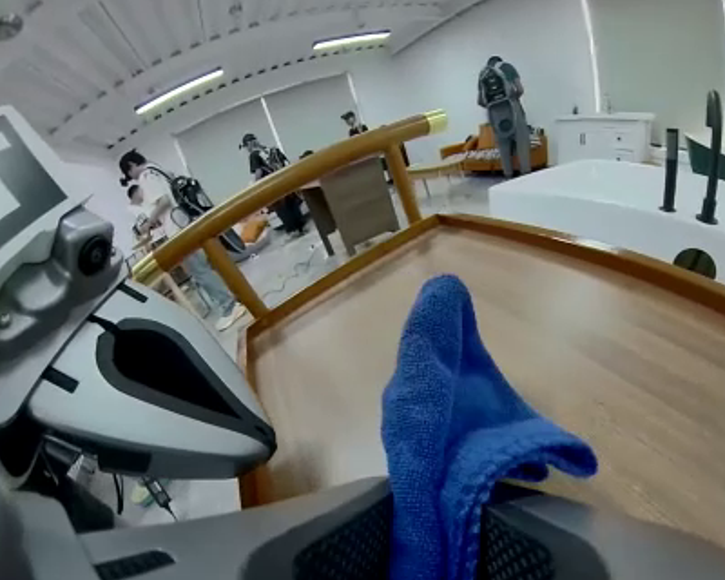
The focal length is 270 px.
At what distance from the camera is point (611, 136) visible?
202.3 cm

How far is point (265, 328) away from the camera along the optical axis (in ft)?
1.052

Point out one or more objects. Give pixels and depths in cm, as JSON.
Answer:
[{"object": "cloth", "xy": [437, 448], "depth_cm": 8.0}]

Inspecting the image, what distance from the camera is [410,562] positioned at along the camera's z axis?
62 mm

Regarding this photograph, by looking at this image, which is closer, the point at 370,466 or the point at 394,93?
the point at 370,466

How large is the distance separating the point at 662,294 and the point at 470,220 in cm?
21.5

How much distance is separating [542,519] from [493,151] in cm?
444.5

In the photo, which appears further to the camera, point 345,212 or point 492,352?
point 345,212

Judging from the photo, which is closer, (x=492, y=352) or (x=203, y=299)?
(x=492, y=352)

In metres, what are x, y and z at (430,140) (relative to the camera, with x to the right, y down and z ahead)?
(1.178, -2.928, 5.044)

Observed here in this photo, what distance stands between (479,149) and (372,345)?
4.717m

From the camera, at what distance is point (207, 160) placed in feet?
14.424

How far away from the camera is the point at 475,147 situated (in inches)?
161.44

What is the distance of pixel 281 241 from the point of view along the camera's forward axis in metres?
4.160

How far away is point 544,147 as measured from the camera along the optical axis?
3141 millimetres

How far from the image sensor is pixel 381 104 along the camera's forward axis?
16.276 feet

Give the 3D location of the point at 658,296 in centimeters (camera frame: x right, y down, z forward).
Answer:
(19.0, -0.6, 11.7)

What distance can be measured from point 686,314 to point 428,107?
5747 mm
